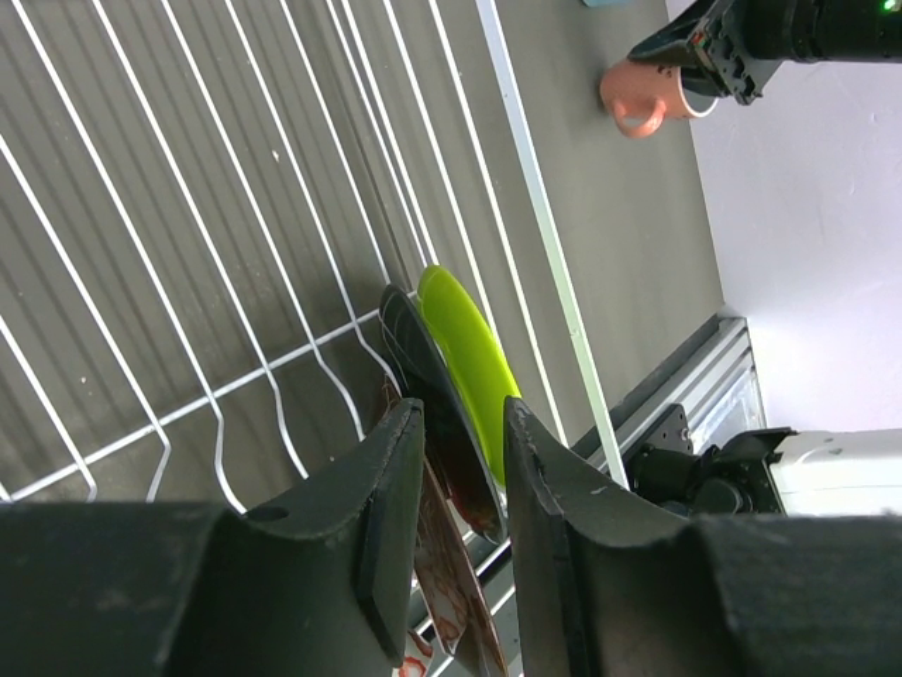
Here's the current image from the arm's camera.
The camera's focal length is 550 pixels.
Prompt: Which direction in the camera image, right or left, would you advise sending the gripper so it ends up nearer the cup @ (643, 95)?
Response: right

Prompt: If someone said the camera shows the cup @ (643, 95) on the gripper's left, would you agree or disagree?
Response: disagree

